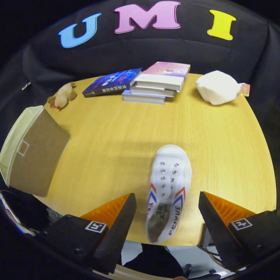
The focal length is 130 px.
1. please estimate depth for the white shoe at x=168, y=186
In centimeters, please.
21.4 centimeters
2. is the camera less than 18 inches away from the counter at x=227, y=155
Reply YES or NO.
YES
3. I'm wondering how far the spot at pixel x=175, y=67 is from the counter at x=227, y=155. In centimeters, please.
43.4 centimeters
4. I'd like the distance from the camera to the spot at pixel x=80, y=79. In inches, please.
31.5 inches
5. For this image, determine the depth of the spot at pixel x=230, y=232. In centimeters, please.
4.7 centimeters
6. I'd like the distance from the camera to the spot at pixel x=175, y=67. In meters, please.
0.431 meters
